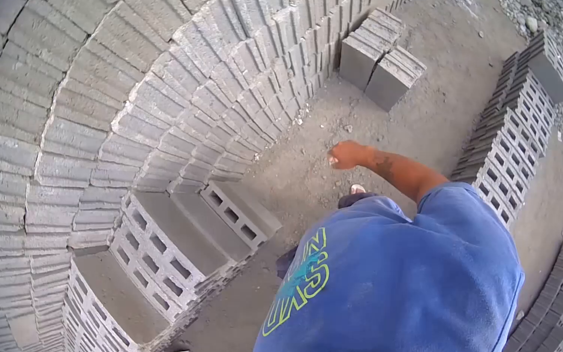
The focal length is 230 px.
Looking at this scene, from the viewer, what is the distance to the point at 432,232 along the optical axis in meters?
0.165

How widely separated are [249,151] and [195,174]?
43.5cm

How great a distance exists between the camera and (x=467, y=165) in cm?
98.5

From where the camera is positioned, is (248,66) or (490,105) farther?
(490,105)

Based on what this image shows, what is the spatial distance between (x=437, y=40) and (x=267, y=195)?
67.59 inches

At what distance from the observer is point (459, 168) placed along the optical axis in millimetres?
1078

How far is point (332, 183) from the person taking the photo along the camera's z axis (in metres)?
1.367

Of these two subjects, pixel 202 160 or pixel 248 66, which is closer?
pixel 248 66

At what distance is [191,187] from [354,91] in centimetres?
113.0

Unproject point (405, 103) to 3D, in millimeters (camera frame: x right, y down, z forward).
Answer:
(809, -480, 1304)

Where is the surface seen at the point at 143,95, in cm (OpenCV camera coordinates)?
(-37.7, -21.3, 51.5)

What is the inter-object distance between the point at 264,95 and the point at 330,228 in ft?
2.582

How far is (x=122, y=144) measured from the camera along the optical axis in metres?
0.585

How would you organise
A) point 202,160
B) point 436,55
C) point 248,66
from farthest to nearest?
point 436,55 > point 202,160 > point 248,66

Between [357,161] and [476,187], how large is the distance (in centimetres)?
77.4

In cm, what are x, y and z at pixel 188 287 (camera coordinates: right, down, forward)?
(-31.1, 36.2, 64.8)

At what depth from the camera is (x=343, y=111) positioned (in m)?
1.374

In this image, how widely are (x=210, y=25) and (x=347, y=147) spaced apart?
19.79 inches

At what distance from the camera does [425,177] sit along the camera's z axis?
1.130 ft

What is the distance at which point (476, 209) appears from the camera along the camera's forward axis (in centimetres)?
16.9

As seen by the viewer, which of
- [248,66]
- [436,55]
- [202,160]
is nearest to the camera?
[248,66]

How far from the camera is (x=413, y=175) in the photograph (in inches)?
14.34
